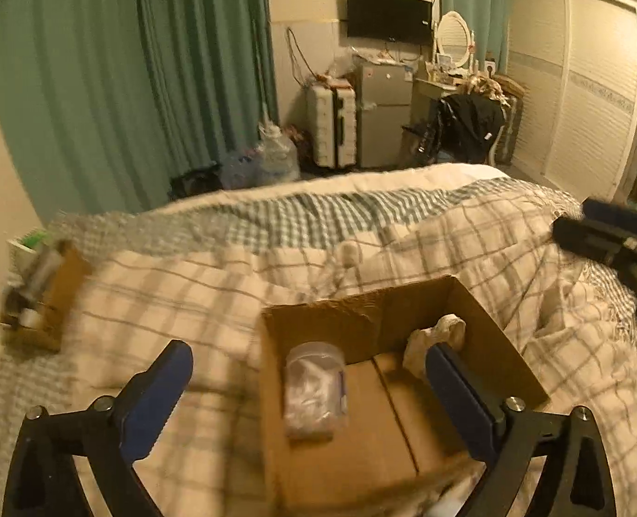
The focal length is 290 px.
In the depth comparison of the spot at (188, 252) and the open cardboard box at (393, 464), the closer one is the open cardboard box at (393, 464).
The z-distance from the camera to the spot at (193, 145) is 2048 mm.
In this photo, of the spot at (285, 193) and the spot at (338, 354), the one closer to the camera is the spot at (338, 354).
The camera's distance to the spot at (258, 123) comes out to 2066 mm.
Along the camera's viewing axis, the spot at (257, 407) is 261 mm out.
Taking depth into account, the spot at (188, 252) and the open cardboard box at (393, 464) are 403 mm apart.
